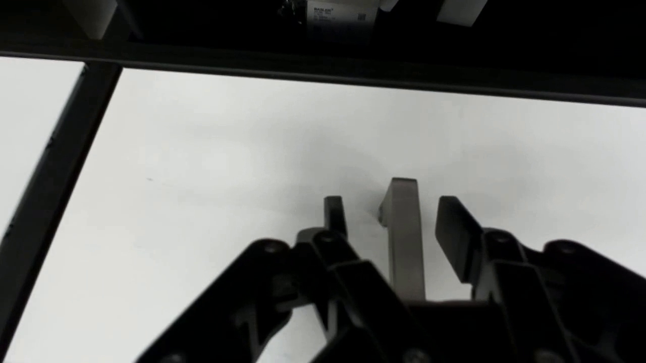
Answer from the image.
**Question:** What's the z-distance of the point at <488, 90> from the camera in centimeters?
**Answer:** 21.5

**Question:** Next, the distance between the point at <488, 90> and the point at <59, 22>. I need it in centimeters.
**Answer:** 70.9

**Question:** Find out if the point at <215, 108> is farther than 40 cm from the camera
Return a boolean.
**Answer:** false

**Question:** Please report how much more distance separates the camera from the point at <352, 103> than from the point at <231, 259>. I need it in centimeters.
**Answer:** 3.7

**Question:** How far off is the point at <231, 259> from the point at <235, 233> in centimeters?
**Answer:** 1.3

